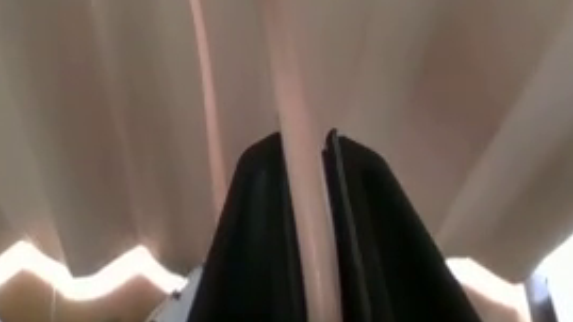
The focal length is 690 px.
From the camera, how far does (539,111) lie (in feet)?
2.866

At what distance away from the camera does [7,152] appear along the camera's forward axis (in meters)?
0.830

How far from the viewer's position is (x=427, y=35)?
78.3cm

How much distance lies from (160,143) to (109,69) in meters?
0.172

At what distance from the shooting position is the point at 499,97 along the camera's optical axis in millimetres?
857

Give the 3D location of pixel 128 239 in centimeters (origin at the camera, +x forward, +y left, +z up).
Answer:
(109.1, 25.0, -12.6)

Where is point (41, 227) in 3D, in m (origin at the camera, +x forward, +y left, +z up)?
(1.015, 0.364, -0.099)

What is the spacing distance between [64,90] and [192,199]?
320 mm

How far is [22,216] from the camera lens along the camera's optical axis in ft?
3.197

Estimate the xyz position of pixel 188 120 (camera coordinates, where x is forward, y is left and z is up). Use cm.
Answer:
(84.8, 12.0, 4.8)

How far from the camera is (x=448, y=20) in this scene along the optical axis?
75.8cm

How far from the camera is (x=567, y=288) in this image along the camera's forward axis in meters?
1.124

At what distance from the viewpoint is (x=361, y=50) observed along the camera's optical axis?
0.795 meters

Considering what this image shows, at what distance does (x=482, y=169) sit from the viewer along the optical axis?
995mm

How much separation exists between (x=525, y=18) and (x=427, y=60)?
116 millimetres
